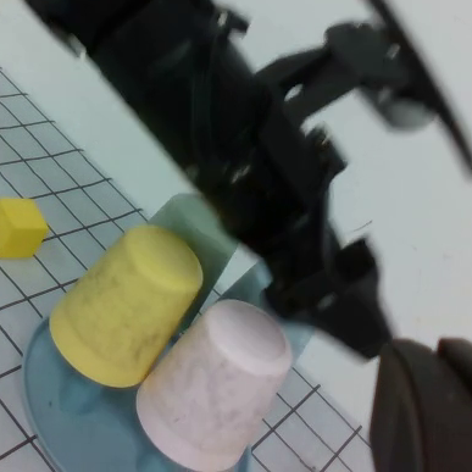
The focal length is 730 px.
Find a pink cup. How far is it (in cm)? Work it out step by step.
Position in the image: (218, 384)
Opposite edges: (168, 353), (264, 417)
Apparent size = sqrt((264 - 168)^2 + (417 - 353)^2) = 115 px
Real size ≈ 5.7 cm
Distance from the camera = focal length * real size / apparent size = 730 * 5.7 / 115 = 36.2 cm
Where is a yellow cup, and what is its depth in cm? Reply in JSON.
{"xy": [123, 305], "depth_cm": 38.4}
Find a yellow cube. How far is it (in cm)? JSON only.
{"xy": [15, 227], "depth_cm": 51.7}
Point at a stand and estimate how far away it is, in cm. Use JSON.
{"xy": [50, 378], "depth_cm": 46.3}
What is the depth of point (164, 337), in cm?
40.0
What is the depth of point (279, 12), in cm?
55.8
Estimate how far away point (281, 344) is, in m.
0.373
